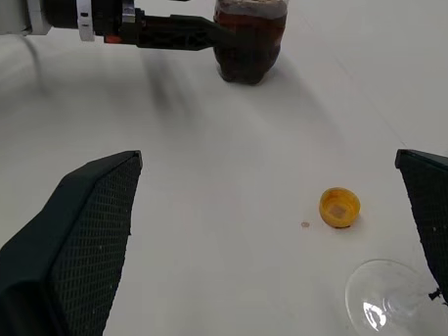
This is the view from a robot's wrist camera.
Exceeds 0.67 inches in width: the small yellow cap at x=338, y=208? yes
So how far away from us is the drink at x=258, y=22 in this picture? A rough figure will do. 13 inches
